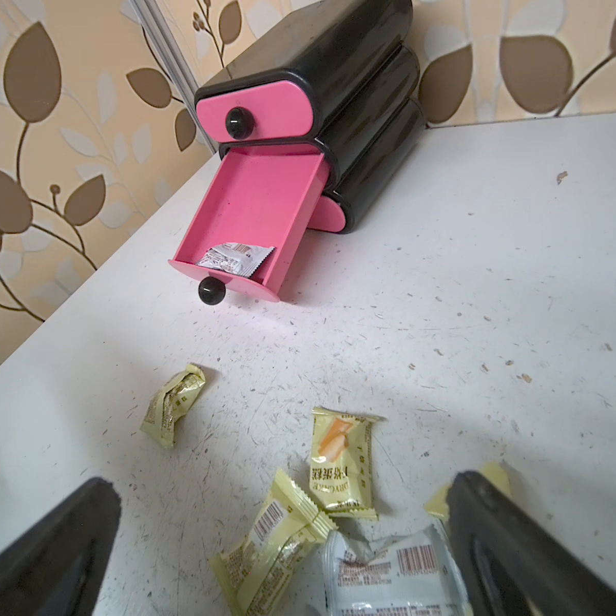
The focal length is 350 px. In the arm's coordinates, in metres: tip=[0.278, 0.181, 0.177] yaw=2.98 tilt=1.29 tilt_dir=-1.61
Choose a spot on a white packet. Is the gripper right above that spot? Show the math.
White packet: at (396, 576)
Spot straight below the gripper: (383, 591)
Error right in the image ~ 0.008 m
Error up in the image ~ 0.006 m
Image right, in the arm's axes = (cos(yaw), sin(yaw)) = (cos(2.98), sin(2.98)) = (-0.987, 0.161)
Image up, in the arm's axes = (-sin(yaw), cos(yaw)) = (-0.161, -0.987)
Move = error right * image right + error up * image up = 0.008 * (-0.987, 0.161) + 0.006 * (-0.161, -0.987) = (-0.009, -0.005) m
New position = tip + move = (0.278, 0.181) + (-0.009, -0.005) = (0.269, 0.176) m
Length of the move = sqrt((-0.009)**2 + (-0.005)**2) = 0.010 m
Lined up (within 0.02 m)? 0.010 < 0.02, so yes
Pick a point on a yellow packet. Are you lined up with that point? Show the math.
Yellow packet: at (341, 432)
Spot straight below the gripper: (383, 591)
Error right in the image ~ -0.011 m
Error up in the image ~ 0.087 m
Image right, in the arm's axes = (cos(yaw), sin(yaw)) = (cos(2.98), sin(2.98)) = (-0.987, 0.161)
Image up, in the arm's axes = (-sin(yaw), cos(yaw)) = (-0.161, -0.987)
Move = error right * image right + error up * image up = -0.011 * (-0.987, 0.161) + 0.087 * (-0.161, -0.987) = (-0.003, -0.088) m
New position = tip + move = (0.278, 0.181) + (-0.003, -0.088) = (0.275, 0.093) m
Length of the move = sqrt((-0.003)**2 + (-0.088)**2) = 0.088 m
Lined up (within 0.02 m)? 0.088 >= 0.02, so no
